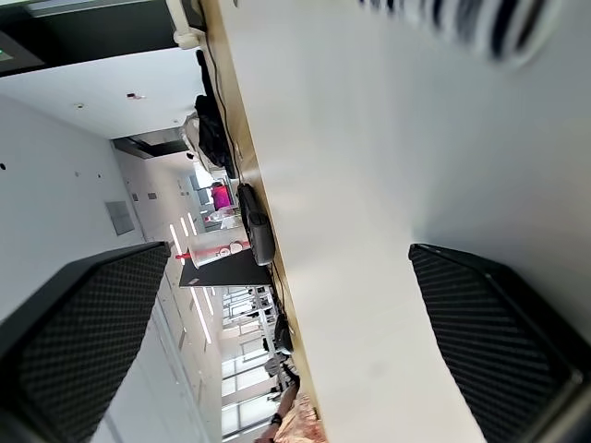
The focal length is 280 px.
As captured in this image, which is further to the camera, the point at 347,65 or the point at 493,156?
the point at 347,65

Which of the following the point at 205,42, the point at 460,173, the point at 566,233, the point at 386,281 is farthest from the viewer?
the point at 205,42

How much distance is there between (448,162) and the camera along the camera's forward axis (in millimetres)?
81

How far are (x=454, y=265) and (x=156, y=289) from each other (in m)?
0.08

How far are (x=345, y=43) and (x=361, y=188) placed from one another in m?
0.06

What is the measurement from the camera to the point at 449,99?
0.245 ft

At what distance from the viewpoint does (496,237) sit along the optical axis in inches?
2.82

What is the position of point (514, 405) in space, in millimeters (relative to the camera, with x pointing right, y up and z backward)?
(42, -33, -54)

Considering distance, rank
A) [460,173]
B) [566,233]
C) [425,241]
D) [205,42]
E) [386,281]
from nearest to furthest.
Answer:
[566,233] → [460,173] → [425,241] → [386,281] → [205,42]

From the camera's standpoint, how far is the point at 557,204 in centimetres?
5.7

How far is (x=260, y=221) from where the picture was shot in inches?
18.42

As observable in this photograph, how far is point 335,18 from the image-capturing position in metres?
0.11

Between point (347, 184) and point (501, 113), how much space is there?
8.5 cm

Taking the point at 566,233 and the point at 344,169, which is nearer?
the point at 566,233

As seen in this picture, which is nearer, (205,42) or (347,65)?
(347,65)

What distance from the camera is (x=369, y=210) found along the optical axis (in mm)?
132

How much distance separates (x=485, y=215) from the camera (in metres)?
0.07

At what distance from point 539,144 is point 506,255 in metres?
0.02

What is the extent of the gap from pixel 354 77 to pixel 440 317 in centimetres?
9.6

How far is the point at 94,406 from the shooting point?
60 mm

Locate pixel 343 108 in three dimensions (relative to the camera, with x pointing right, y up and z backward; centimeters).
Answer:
(2.2, 5.9, -12.9)

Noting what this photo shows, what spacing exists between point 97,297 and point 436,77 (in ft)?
0.33

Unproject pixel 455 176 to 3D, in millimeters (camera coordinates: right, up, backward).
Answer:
(45, 17, -80)
